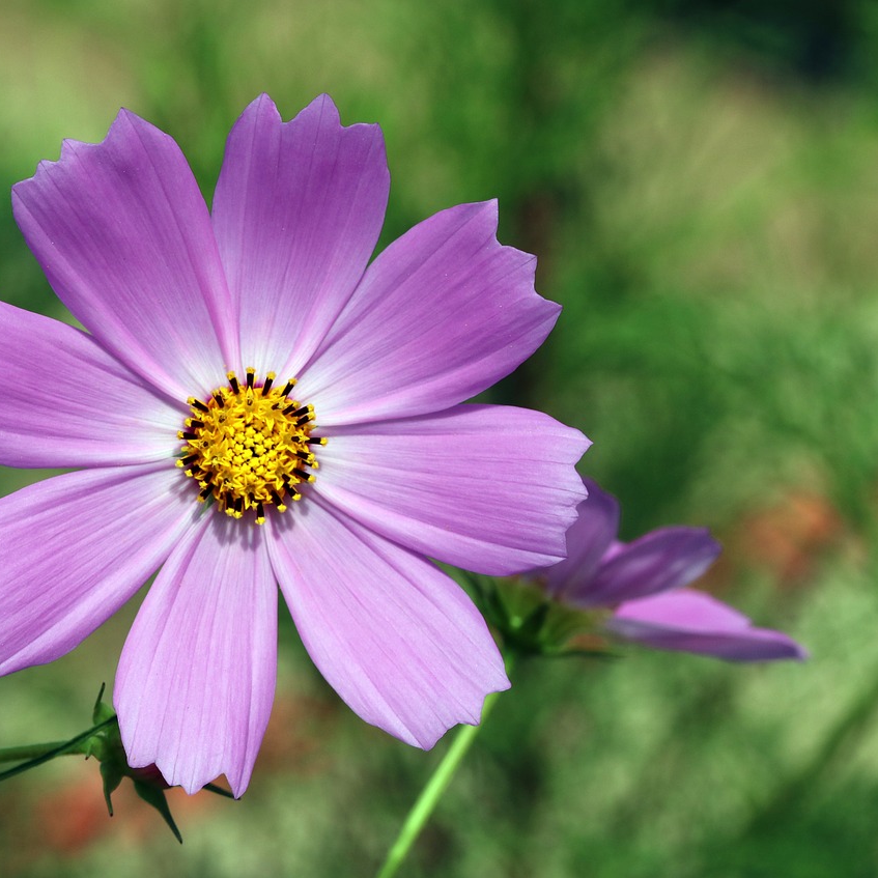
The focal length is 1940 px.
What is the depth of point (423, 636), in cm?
19.9
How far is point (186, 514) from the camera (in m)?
0.214
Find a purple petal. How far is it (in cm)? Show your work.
Position in the image: (134, 254)
Edges: (73, 142), (205, 392)
Apparent span = sqrt((205 - 73)**2 + (392 - 142)**2) = 283 px
Actual span ~ 2.9 cm
Depth = focal length * actual span / apparent span = 1940 * 2.9 / 283 = 19.9 cm
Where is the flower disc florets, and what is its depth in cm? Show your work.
Position in the image: (249, 446)
Edges: (231, 515), (267, 372)
Apparent span = sqrt((267 - 231)**2 + (515 - 372)**2) = 147 px
Actual span ~ 1.7 cm
Depth = focal length * actual span / apparent span = 1940 * 1.7 / 147 = 22.4 cm
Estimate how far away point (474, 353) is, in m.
0.199
